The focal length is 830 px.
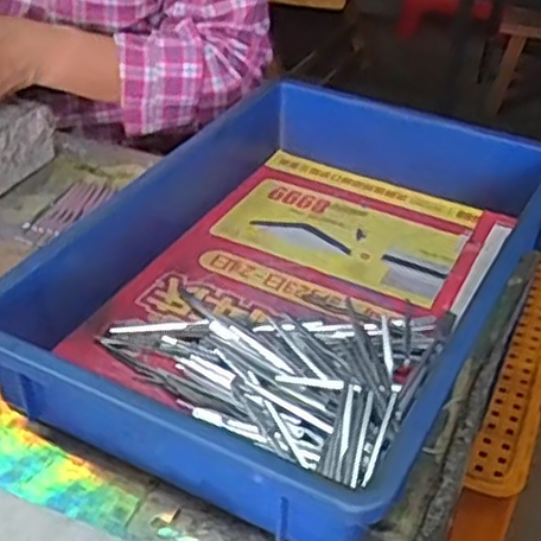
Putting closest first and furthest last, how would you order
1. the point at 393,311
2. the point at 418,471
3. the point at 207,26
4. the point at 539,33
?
1. the point at 418,471
2. the point at 393,311
3. the point at 207,26
4. the point at 539,33

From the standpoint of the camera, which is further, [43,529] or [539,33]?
[539,33]

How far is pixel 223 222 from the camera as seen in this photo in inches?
28.03

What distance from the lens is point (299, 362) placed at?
0.548 m

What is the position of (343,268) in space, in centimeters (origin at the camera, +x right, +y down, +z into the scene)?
(5.9, -0.1, 66.9)

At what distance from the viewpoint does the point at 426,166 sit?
29.50 inches

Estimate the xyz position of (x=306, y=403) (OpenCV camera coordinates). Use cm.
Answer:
(2.3, 8.4, 52.1)

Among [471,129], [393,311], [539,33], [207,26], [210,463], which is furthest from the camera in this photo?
[539,33]

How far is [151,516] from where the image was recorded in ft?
1.581

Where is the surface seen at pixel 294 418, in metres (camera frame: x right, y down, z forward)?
(0.015, 0.091, 0.509)

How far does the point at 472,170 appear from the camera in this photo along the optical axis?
0.729 m

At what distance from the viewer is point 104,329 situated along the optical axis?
59.9 centimetres

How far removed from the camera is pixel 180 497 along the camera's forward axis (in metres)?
0.492

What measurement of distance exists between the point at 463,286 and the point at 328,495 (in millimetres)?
292

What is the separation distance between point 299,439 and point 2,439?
0.620 feet

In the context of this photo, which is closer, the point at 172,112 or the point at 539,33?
the point at 172,112

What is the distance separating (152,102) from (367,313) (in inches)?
13.12

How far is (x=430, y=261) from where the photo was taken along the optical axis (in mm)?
681

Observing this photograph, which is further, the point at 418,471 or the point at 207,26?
the point at 207,26

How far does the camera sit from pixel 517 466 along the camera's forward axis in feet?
2.868

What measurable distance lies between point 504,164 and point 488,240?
6.8cm

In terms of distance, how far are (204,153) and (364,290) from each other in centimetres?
19.9

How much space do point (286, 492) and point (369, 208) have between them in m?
0.373
